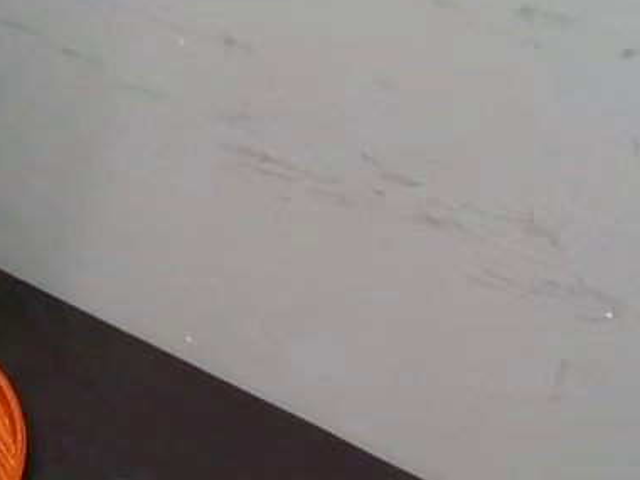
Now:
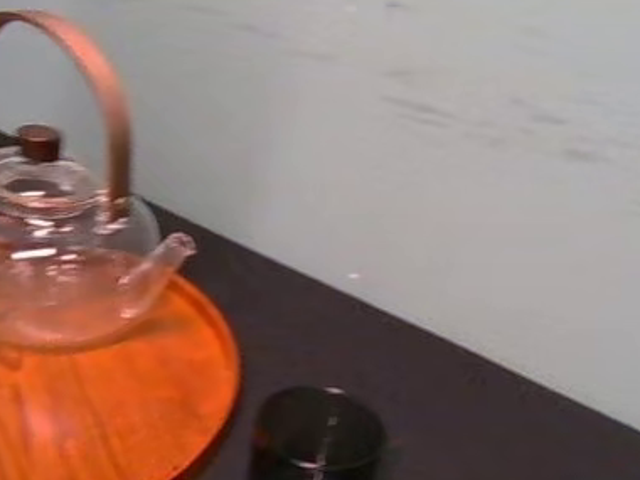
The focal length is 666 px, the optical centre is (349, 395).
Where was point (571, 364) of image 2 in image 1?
[425, 443]
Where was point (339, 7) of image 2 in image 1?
[169, 38]
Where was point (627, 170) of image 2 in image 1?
[480, 240]
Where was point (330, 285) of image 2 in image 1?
[160, 348]
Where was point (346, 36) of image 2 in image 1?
[177, 71]
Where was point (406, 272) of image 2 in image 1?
[246, 336]
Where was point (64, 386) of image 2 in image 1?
out of view
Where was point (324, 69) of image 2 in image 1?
[152, 106]
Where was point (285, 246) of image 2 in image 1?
[107, 302]
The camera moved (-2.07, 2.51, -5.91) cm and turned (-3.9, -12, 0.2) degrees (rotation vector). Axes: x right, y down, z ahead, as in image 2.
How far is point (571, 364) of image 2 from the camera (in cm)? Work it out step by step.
Match in image 1: (425, 443)
Lens distortion: small
With the camera's turn undone = (425, 443) rotated by (3.9, 12, -0.2) degrees = (572, 398)
Parallax in y = 398 - 364 = 34 px
Pixels from centre = 398 - 395 = 3 px
Depth = (focal length * move down - pixels from centre * move ahead) / parallax = (666 * 2.51 - 3 * (-5.91)) / 34 = (1671.66 - (-17.73)) / 34 = 1689.39 / 34 = 49.7 cm
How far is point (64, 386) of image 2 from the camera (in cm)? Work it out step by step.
Match in image 1: out of view, so can't triangulate
Estimated depth ≈ 39.8 cm
